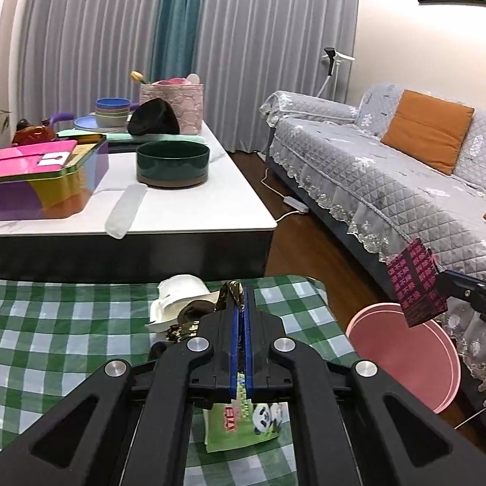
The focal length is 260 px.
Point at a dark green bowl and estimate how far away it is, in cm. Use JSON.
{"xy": [173, 164], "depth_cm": 43.6}
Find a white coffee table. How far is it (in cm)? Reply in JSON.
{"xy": [173, 213], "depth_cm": 38.5}
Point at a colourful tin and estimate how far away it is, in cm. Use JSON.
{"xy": [36, 179], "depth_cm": 28.9}
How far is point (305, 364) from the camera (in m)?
0.069
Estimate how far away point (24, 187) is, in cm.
28.6
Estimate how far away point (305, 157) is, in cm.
130.2
